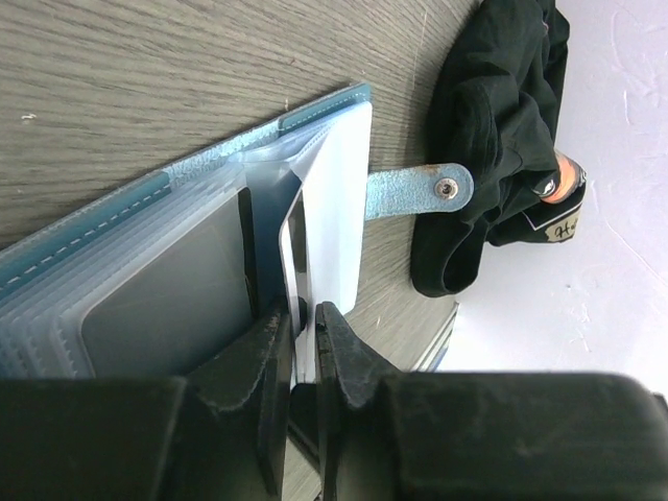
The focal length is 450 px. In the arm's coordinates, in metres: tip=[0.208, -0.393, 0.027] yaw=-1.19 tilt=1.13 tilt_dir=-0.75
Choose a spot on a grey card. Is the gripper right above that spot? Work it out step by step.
Grey card: pixel (168, 303)
Where the gripper would land: (268, 298)
Offset right in the image ~ -0.054 m
Offset up in the image ~ 0.032 m
Image right, in the arm's axes = (cos(yaw), sin(yaw)) = (cos(-1.19), sin(-1.19)) = (0.372, -0.928)
Image up, in the arm's axes = (-sin(yaw), cos(yaw)) = (0.928, 0.372)
Move = offset right * image right + offset up * image up = -0.054 * (0.372, -0.928) + 0.032 * (0.928, 0.372) = (0.010, 0.062) m
New position = tip + move = (0.208, -0.393) + (0.010, 0.062) = (0.218, -0.331) m
Length of the move = sqrt(0.010**2 + 0.062**2) = 0.063 m
Lined up (within 0.02 m)? 0.063 >= 0.02, so no
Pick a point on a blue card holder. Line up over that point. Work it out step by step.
Blue card holder: pixel (22, 281)
Where the gripper would land: (268, 298)
Offset right in the image ~ -0.075 m
Offset up in the image ~ 0.046 m
Image right, in the arm's axes = (cos(yaw), sin(yaw)) = (cos(-1.19), sin(-1.19)) = (0.372, -0.928)
Image up, in the arm's axes = (-sin(yaw), cos(yaw)) = (0.928, 0.372)
Move = offset right * image right + offset up * image up = -0.075 * (0.372, -0.928) + 0.046 * (0.928, 0.372) = (0.015, 0.087) m
New position = tip + move = (0.208, -0.393) + (0.015, 0.087) = (0.223, -0.306) m
Length of the move = sqrt(0.015**2 + 0.087**2) = 0.088 m
Lined up already (within 0.02 m)? 0.088 >= 0.02, so no
